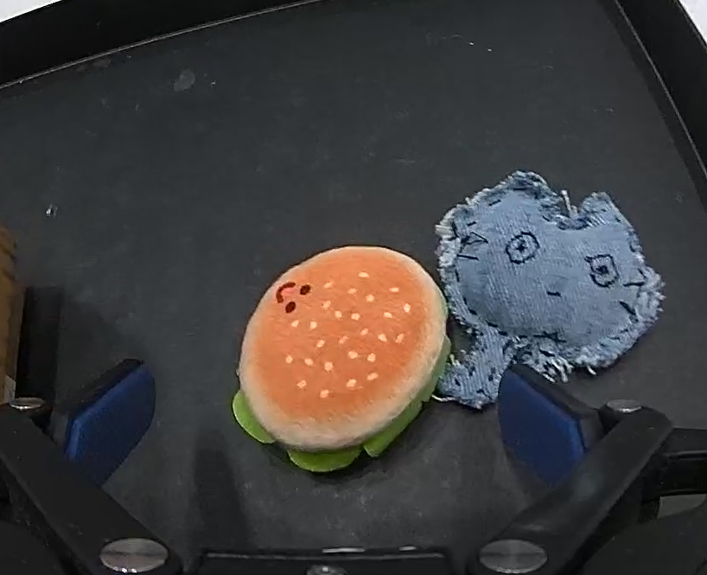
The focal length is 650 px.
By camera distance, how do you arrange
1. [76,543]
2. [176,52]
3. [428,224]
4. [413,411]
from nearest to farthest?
[76,543]
[413,411]
[428,224]
[176,52]

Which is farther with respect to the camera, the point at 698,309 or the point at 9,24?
the point at 9,24

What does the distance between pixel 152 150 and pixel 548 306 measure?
0.494 feet

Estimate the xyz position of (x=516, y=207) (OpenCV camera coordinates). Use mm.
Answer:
(45, -21, 175)

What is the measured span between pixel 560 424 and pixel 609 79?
0.152m

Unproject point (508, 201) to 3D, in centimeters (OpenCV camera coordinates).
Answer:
(4.4, -2.4, 17.6)

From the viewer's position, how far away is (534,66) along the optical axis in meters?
0.219

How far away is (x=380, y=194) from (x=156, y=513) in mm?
118

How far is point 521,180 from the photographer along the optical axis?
0.176 metres

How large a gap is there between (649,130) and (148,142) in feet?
0.594

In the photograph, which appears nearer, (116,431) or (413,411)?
(116,431)

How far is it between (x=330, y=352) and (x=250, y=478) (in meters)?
0.046

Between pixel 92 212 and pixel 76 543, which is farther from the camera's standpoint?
pixel 92 212

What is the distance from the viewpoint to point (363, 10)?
0.799 ft

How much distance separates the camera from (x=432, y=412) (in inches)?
6.74

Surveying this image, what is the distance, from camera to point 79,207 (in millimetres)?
220

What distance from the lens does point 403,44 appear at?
0.762 feet

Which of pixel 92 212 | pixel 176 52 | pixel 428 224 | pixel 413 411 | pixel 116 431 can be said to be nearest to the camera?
pixel 116 431

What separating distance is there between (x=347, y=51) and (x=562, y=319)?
0.134 metres

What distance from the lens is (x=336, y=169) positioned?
21.1 cm

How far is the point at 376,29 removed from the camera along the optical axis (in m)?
0.237

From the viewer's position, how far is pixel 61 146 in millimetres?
236

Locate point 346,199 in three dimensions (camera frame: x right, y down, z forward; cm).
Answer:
(-0.2, -2.8, 20.5)
